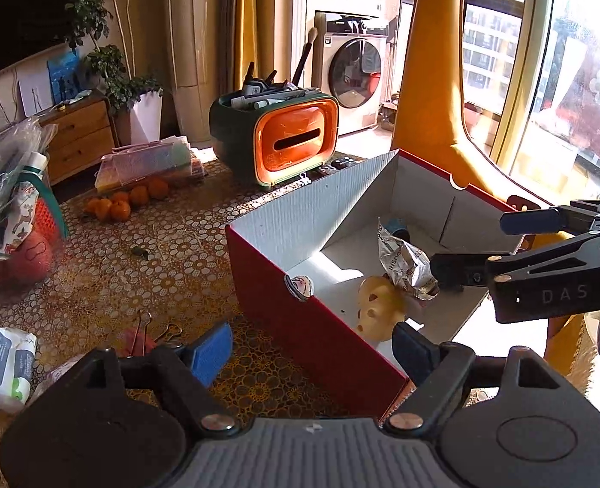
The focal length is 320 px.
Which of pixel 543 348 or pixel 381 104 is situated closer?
pixel 543 348

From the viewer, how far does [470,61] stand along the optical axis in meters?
2.077

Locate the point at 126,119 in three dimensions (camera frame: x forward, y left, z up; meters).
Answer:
(1.406, 0.907, 0.650)

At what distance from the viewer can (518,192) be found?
654mm

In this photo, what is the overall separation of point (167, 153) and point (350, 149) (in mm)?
1546

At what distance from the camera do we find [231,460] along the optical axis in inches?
1.88

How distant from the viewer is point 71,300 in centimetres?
35.1

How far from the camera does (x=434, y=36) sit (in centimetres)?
56.4

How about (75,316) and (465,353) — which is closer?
(465,353)

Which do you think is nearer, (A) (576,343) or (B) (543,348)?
(B) (543,348)

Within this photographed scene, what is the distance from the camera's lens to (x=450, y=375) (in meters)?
0.074

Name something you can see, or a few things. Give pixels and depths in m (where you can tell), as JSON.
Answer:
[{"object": "red cardboard box", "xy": [312, 321], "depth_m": 0.239}, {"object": "tissue pack", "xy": [3, 364]}, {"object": "red binder clip", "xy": [140, 342], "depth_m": 0.288}]

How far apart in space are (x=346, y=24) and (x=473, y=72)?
1269 millimetres

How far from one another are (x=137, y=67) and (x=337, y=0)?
1195 millimetres

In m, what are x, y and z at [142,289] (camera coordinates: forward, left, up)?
(0.373, 0.202, -0.056)

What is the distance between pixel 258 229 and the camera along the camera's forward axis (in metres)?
0.326

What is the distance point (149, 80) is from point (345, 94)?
119.9cm

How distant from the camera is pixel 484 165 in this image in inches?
26.58
